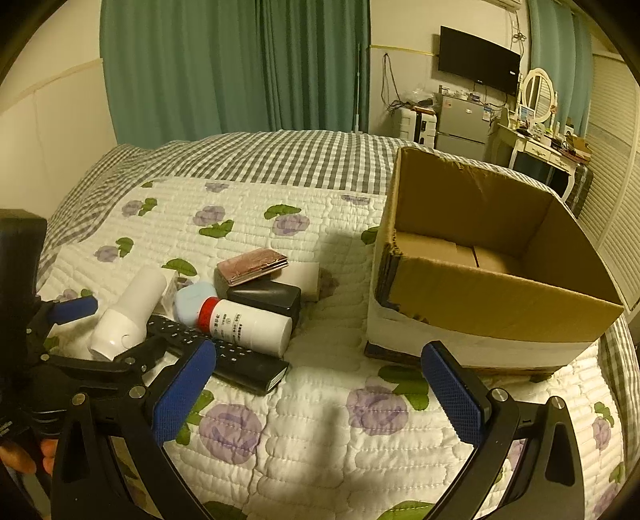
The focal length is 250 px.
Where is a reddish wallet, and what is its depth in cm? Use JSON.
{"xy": [254, 266], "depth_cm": 24.1}
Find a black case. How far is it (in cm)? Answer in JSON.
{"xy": [266, 298], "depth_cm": 21.9}
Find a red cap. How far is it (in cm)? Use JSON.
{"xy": [208, 313], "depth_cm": 19.0}
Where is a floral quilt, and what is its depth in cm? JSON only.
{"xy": [320, 416], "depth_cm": 14.6}
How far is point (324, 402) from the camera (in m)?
0.155
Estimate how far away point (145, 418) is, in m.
0.050
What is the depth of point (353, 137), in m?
0.506
